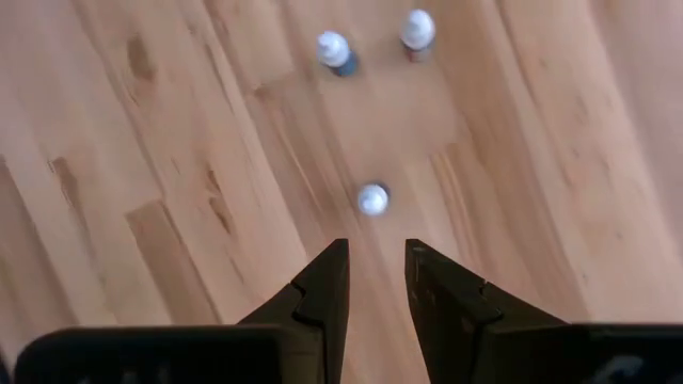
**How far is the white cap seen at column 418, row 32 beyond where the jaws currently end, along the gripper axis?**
In the gripper's forward direction, the gap from the tips to the white cap seen at column 418, row 32 measures 10.8 cm.

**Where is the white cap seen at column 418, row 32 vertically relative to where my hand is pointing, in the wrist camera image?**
The up/down move of the end effector in its own frame that lines it up with the white cap seen at column 418, row 32 is 7.1 cm up.

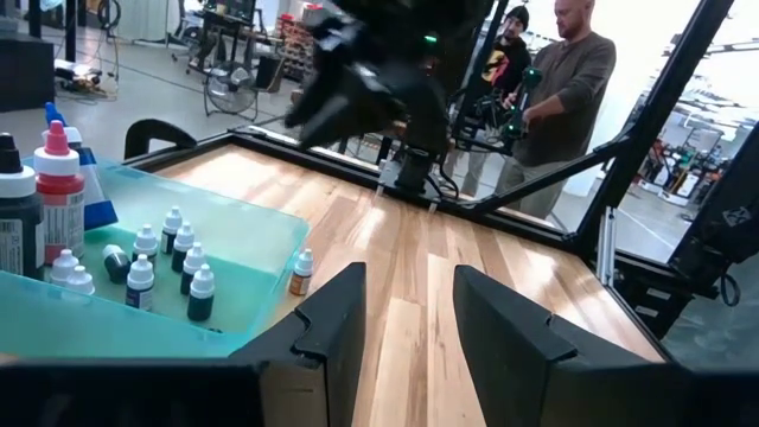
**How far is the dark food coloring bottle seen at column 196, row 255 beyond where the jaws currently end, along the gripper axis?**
In the gripper's forward direction, the gap from the tips to the dark food coloring bottle seen at column 196, row 255 measures 20.2 cm.

